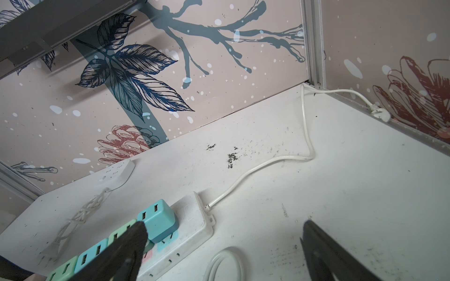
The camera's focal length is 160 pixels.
Horizontal side of the fingertips where the teal plug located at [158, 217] appears: left
Horizontal side of the power strip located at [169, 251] where the fingertips appear: right
